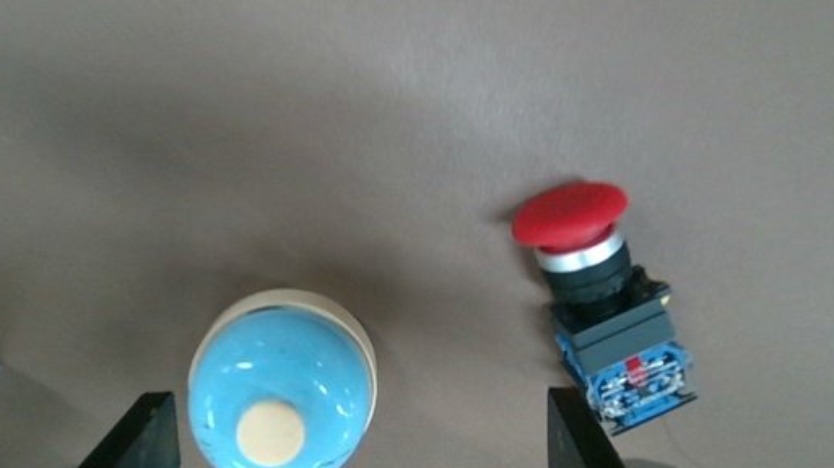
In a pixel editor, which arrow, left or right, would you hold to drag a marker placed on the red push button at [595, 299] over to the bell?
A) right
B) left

B

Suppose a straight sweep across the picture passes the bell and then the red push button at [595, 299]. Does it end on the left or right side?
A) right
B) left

A

